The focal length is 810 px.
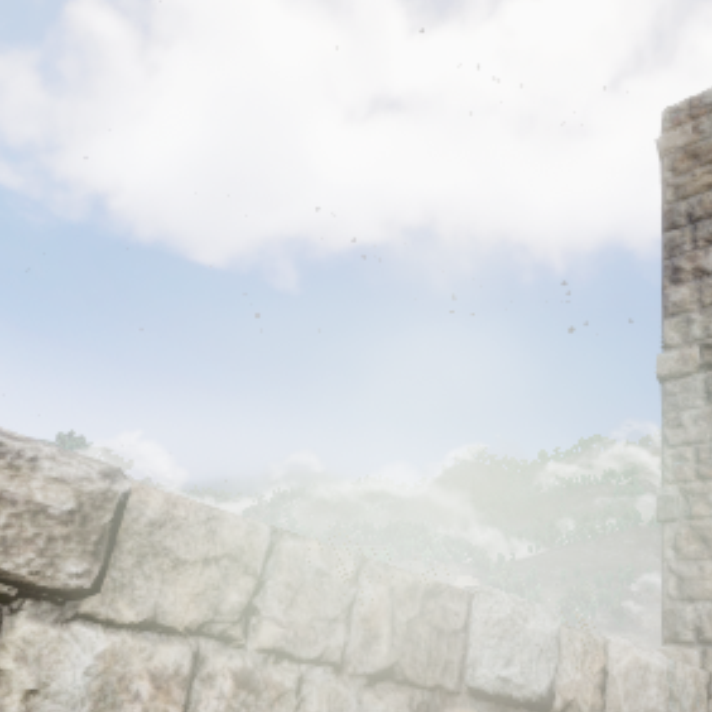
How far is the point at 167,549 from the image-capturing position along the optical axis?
2914mm

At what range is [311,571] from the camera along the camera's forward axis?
129 inches

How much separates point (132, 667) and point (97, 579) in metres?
0.31

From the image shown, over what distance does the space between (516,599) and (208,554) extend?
5.44ft

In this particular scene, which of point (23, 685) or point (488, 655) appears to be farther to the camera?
point (488, 655)

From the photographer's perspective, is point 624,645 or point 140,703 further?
point 624,645

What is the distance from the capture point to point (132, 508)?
2.86 metres

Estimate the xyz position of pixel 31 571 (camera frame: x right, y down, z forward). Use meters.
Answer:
(-0.94, 0.63, 2.59)

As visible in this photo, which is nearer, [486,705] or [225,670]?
[225,670]

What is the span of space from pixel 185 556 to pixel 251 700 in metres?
0.57

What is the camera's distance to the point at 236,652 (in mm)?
3002

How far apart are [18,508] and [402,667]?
171 centimetres

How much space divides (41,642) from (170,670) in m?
0.44

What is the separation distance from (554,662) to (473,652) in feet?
1.81

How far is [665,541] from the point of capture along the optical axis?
690cm

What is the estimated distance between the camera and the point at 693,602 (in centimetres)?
652

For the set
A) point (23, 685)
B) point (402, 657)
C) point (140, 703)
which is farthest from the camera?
point (402, 657)

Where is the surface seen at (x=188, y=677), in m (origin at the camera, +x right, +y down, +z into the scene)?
(-0.54, 1.07, 2.88)

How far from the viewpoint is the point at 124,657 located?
9.06 ft

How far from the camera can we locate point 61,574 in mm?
2638

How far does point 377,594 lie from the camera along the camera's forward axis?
345cm

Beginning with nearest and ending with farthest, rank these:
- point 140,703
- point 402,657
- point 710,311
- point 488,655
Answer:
point 140,703
point 402,657
point 488,655
point 710,311

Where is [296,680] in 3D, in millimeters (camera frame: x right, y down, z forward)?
(-196, 1190, 3136)
